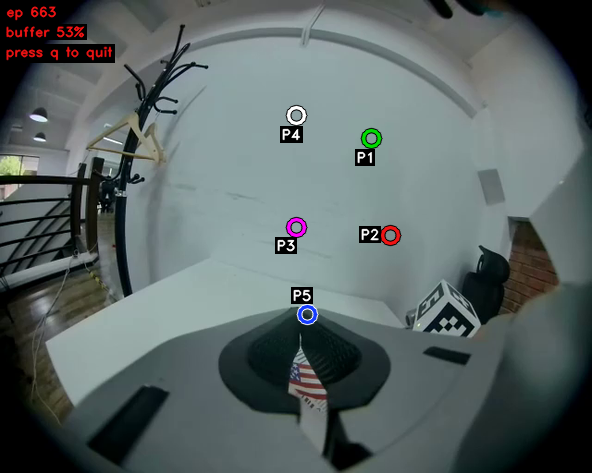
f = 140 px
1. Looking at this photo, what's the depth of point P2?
approximately 20.4 in
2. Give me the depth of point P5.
approximately 3.7 in
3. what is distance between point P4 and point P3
approximately 18.2 in
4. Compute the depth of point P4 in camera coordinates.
approximately 18.2 in
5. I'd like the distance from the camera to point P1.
approximately 18.4 in
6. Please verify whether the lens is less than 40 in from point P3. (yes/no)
yes
